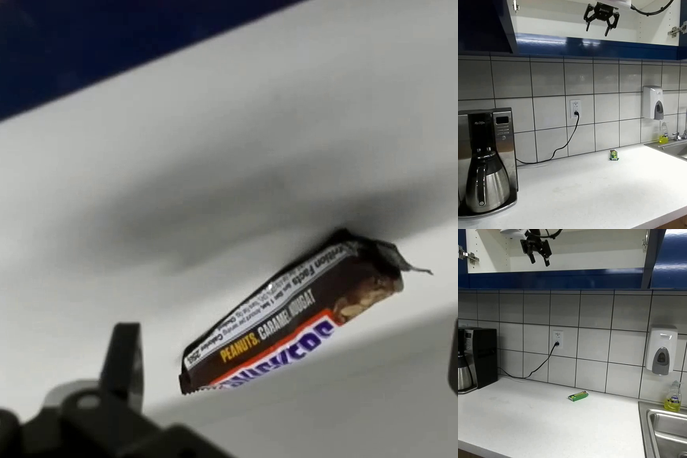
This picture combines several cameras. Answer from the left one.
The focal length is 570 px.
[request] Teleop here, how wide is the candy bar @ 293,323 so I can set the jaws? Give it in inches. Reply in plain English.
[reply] About 1.3 in across.
